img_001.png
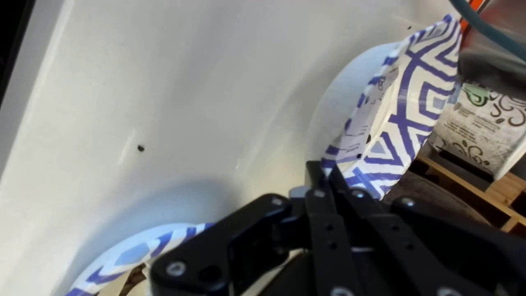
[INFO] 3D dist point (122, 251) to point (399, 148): 20 cm.
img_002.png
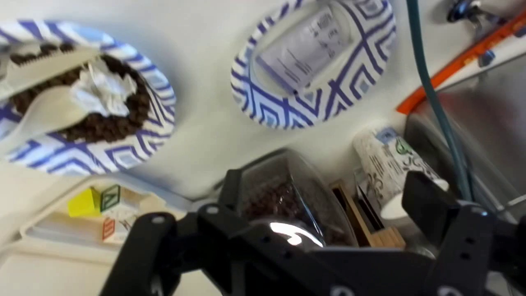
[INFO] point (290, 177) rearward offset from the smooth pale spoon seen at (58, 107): 10 cm.
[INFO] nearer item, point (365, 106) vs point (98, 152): Point (98, 152).
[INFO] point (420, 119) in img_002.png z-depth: 41 cm.
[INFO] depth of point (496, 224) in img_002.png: 11 cm.
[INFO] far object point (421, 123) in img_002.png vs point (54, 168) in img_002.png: Point (421, 123) in img_002.png.
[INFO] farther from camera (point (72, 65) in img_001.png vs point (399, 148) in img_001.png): Point (399, 148) in img_001.png.
